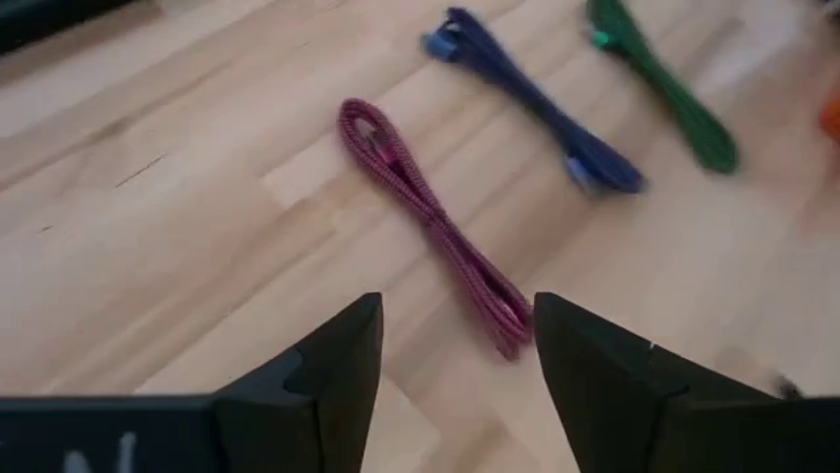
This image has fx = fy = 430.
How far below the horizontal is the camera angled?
around 68°

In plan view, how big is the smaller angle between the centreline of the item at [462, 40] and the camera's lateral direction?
around 41°

